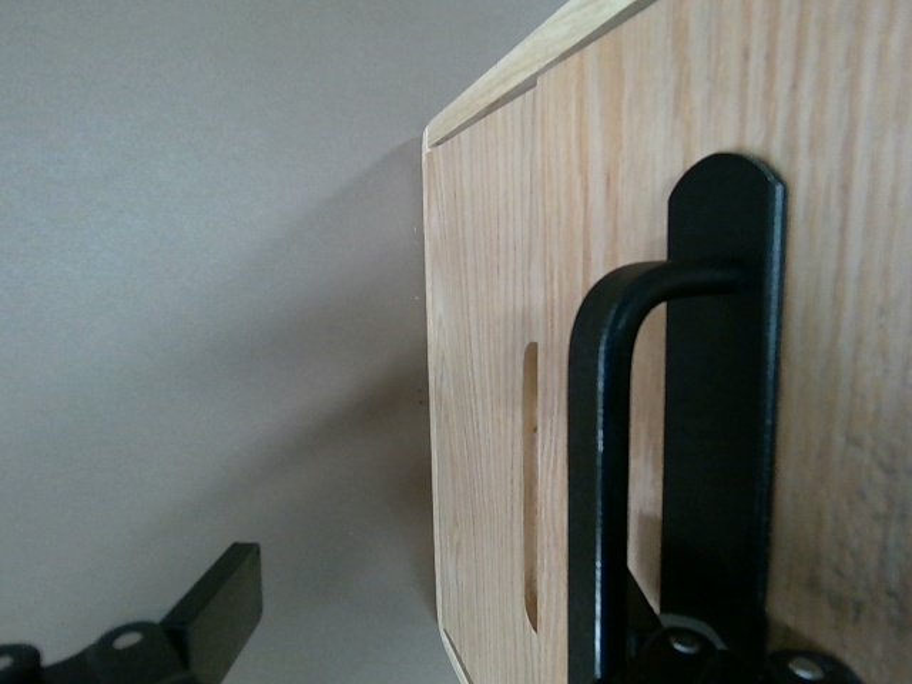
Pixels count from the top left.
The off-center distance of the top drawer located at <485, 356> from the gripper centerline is 24 mm right.
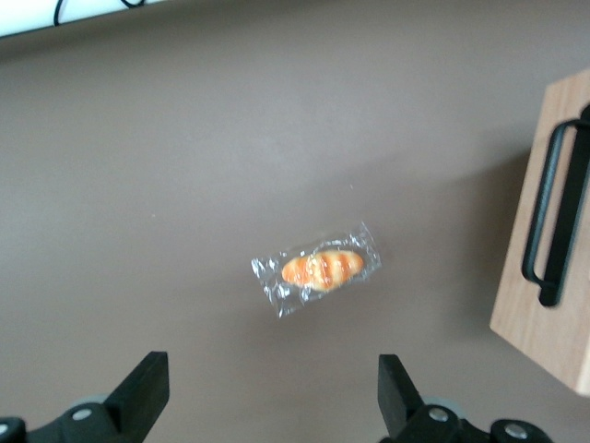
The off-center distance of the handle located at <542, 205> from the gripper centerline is 266 mm right.
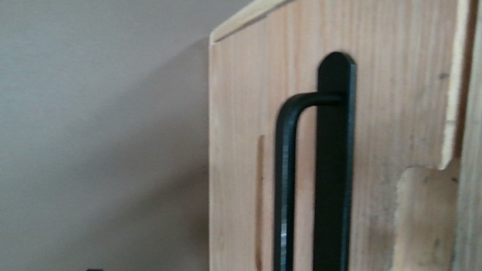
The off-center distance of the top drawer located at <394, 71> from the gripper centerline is 85 mm right.
